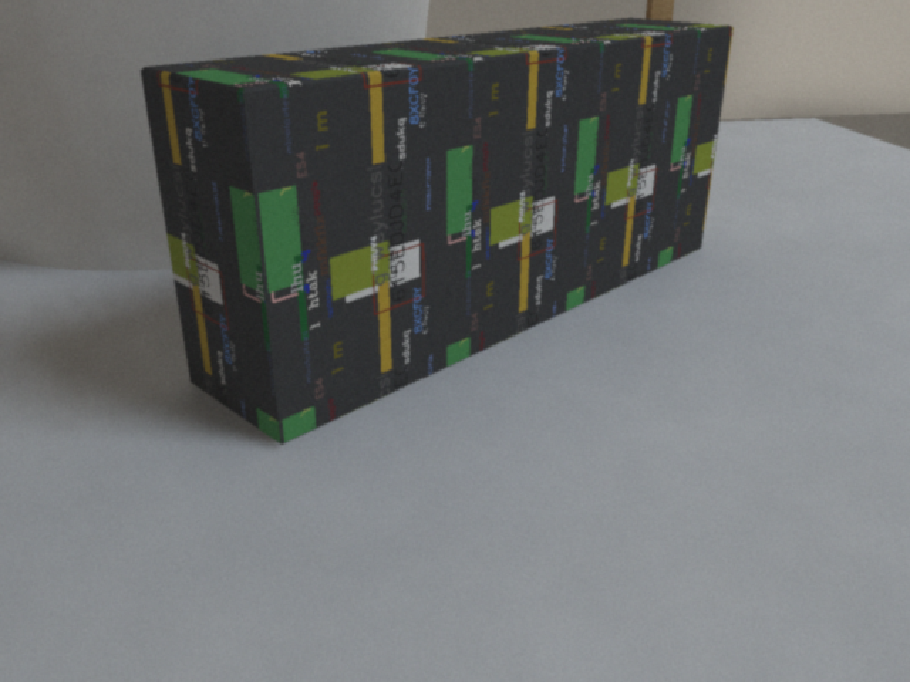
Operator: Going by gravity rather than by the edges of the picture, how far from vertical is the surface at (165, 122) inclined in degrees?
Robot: Around 0 deg.
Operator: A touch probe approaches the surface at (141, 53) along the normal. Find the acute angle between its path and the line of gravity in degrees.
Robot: Around 82 deg.
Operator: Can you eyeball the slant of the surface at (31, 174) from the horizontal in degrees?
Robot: Around 79 deg.
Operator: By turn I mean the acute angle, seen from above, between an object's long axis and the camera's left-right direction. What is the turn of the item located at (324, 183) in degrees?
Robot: Around 45 deg.
